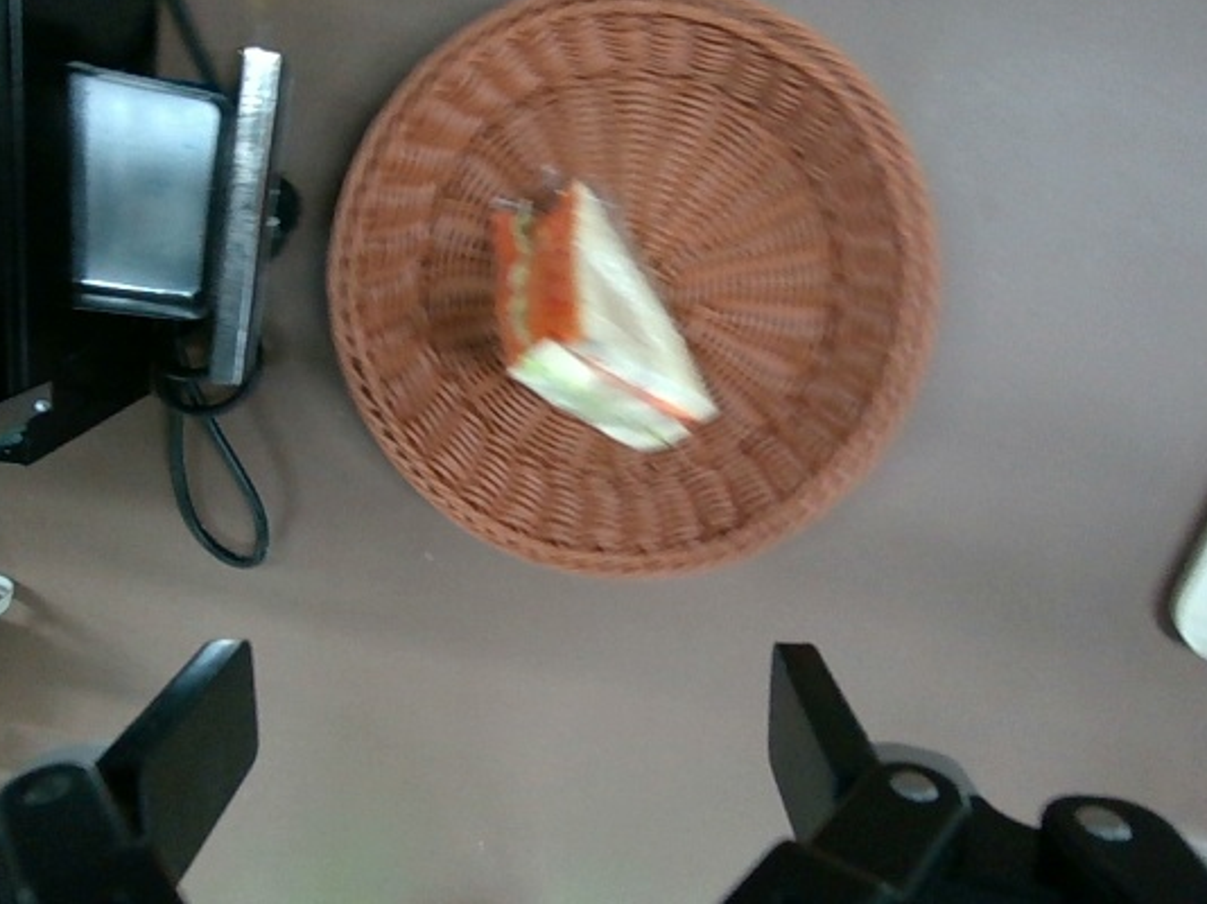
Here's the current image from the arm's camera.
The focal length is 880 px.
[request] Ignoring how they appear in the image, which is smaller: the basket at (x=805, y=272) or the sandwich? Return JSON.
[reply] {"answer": "sandwich"}
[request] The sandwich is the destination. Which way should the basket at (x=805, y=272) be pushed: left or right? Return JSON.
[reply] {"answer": "left"}
